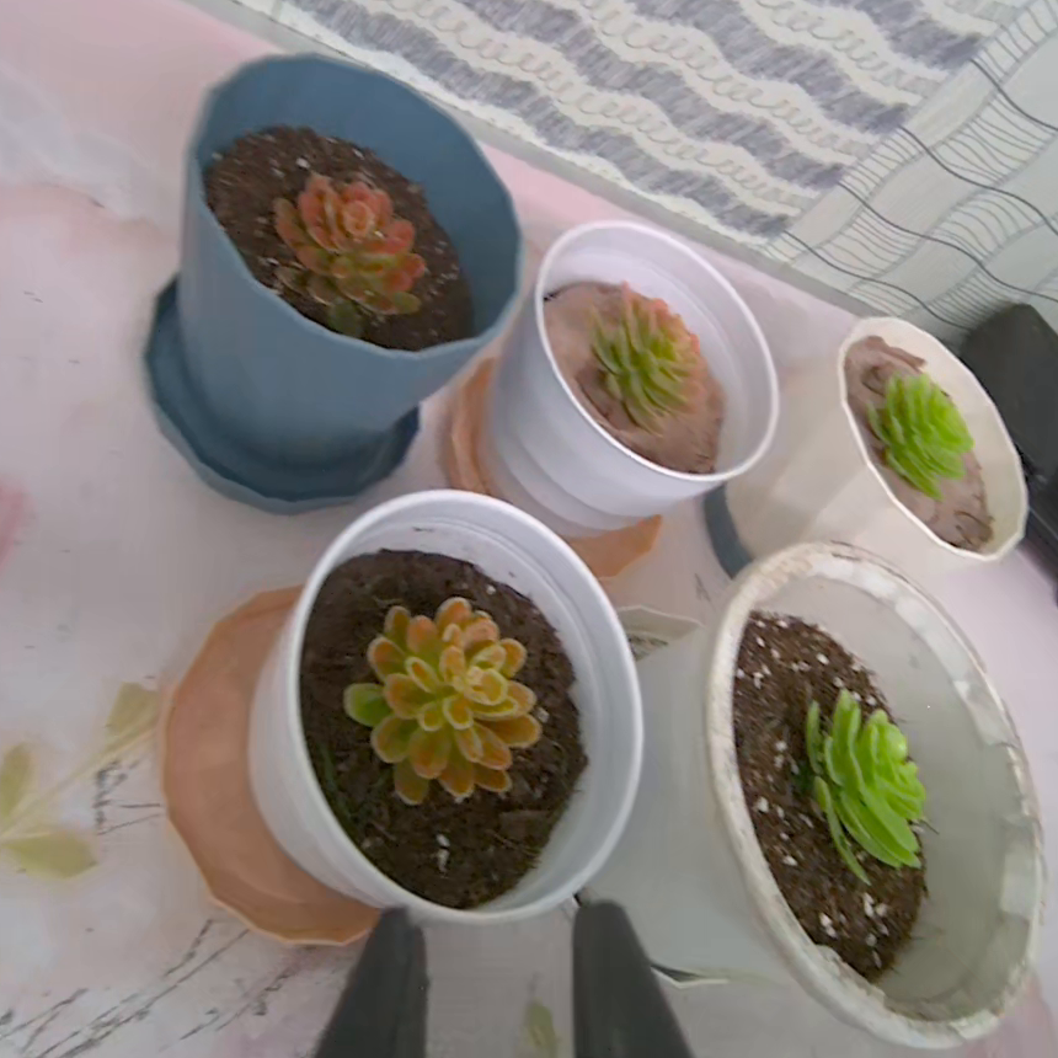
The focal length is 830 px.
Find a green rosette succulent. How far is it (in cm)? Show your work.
Location: (861, 773)
Opposite edges: (815, 801), (914, 766)
Size in the image = sqrt((914 - 815)^2 + (801 - 766)^2) = 105 px
Actual size ≈ 3.9 cm
Distance from the camera = focal length * actual size / size in the image = 830 * 3.9 / 105 = 30.8 cm
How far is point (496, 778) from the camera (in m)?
0.278
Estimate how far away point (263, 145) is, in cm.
34.8
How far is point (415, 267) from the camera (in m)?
0.346
